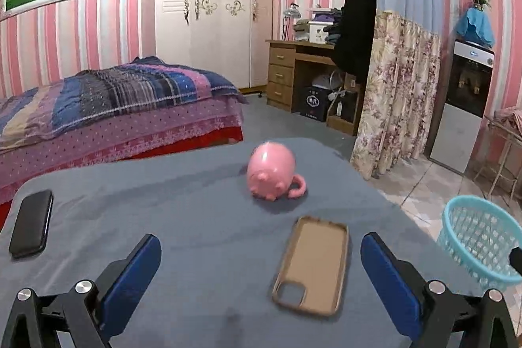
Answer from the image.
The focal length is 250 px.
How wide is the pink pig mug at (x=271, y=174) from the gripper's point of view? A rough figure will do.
79 mm.
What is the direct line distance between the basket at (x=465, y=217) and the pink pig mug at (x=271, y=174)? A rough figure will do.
462 mm.
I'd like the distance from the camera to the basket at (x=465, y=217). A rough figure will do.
400 mm.
